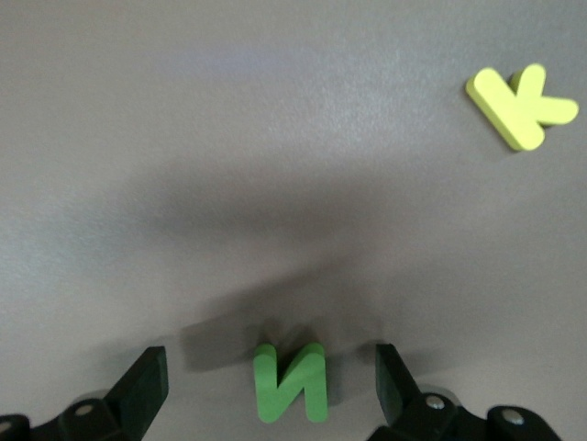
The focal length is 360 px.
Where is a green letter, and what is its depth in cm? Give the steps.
Location: (306, 371)
Edge pixels: (255, 383), (325, 382)
Span in the image = sqrt((325 - 255)^2 + (383 - 382)^2) = 70 px
Actual span ≈ 2.9 cm
Depth = focal length * actual span / span in the image = 360 * 2.9 / 70 = 14.9 cm
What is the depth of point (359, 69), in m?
0.131
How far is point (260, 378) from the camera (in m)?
0.146
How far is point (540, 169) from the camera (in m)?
0.133
